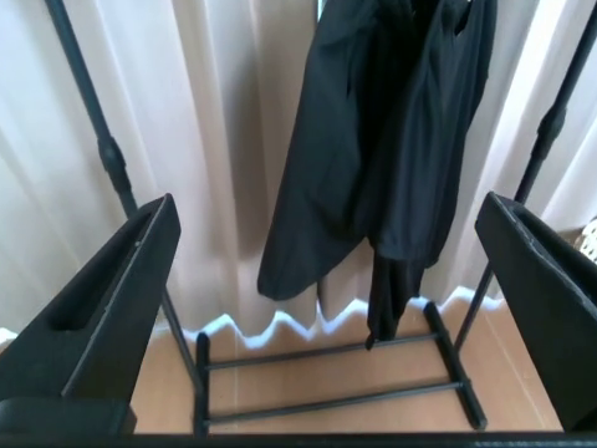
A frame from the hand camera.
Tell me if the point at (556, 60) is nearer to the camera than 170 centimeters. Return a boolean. True
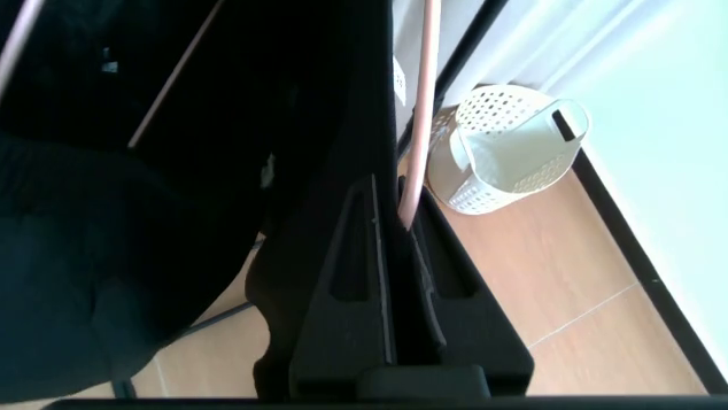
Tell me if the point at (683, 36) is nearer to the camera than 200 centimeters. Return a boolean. True
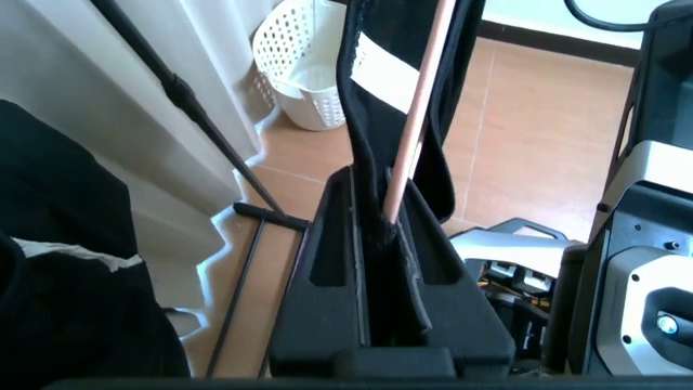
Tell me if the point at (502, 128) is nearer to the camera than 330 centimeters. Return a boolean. True
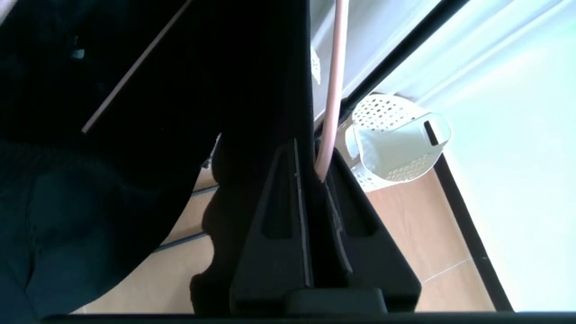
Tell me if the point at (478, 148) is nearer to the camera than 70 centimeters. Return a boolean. False
